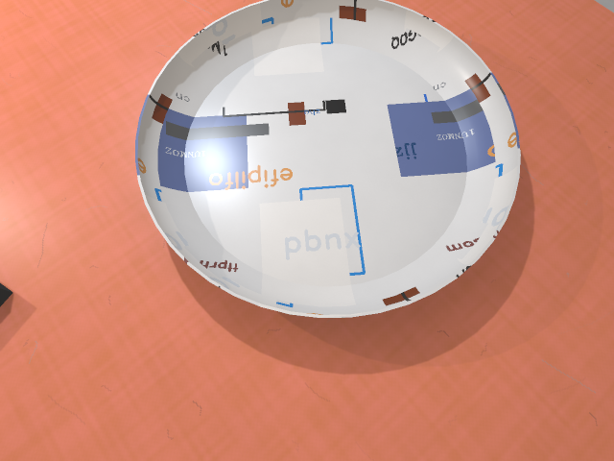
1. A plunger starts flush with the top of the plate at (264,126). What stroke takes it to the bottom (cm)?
Approximately 2.5 cm
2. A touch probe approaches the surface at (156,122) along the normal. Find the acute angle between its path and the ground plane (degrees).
Approximately 35 degrees
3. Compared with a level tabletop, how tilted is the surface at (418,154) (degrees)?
Approximately 0 degrees
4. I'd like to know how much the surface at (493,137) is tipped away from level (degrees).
Approximately 48 degrees
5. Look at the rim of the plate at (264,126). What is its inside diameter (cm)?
Approximately 23.0 cm
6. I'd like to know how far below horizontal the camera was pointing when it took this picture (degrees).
Approximately 69 degrees
